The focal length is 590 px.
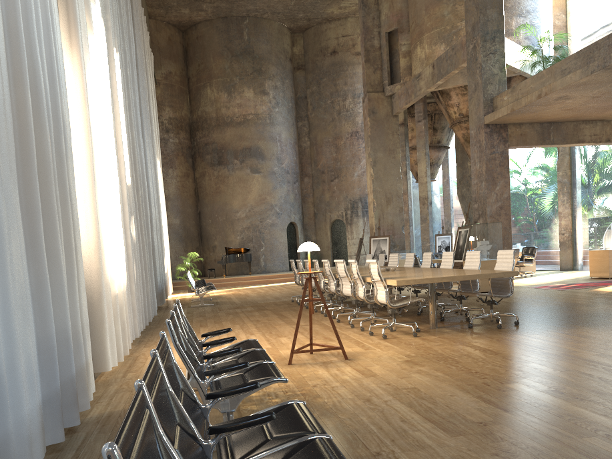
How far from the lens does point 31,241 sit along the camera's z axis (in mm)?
3566

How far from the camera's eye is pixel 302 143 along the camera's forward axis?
2907 cm

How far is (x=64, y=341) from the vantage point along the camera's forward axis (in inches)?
155

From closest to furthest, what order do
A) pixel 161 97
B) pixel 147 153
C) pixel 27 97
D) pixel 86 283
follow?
pixel 27 97, pixel 86 283, pixel 147 153, pixel 161 97

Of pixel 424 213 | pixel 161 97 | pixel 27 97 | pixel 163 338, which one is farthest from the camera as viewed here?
pixel 161 97

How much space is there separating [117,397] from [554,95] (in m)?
10.1

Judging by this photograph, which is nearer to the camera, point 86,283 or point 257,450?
point 257,450

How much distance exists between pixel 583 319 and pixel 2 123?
24.5ft

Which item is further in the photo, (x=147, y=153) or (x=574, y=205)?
(x=574, y=205)

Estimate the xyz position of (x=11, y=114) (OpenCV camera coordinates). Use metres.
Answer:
(-1.70, -0.66, 3.48)

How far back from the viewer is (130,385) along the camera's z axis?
556 cm

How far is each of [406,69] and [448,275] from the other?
14.4 metres

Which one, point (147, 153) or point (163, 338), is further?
point (147, 153)

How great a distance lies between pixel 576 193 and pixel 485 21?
72.9 ft

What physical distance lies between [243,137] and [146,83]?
9733 mm

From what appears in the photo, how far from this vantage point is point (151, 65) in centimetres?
2076

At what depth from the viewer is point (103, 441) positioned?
380 centimetres

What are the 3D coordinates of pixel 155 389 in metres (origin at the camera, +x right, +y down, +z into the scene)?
(-0.50, 0.53, 1.89)

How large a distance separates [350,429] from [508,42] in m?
14.7

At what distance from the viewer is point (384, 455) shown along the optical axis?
10.5 ft

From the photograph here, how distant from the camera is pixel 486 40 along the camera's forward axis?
14.2 meters

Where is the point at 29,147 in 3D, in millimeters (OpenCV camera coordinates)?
(-1670, -489, 3615)

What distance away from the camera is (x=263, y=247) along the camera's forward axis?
2650cm
